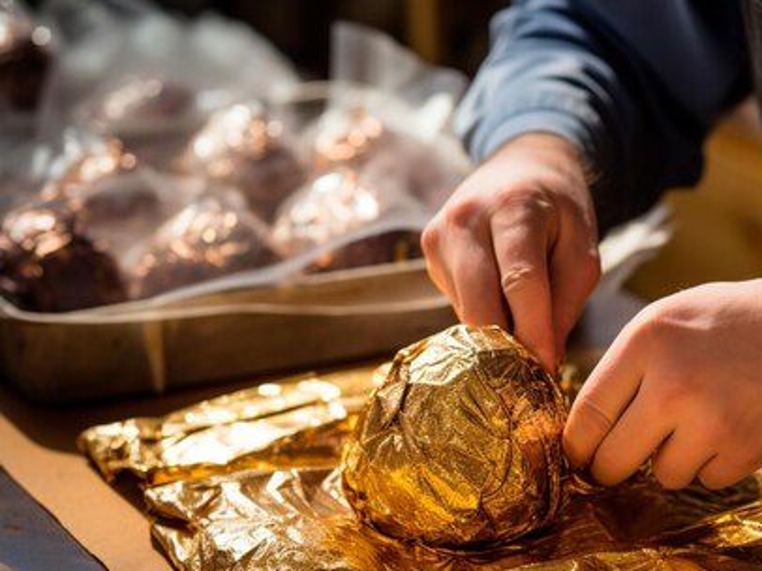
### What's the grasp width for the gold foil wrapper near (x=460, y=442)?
9.5 centimetres

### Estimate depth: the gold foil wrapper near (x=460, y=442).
96.4 centimetres

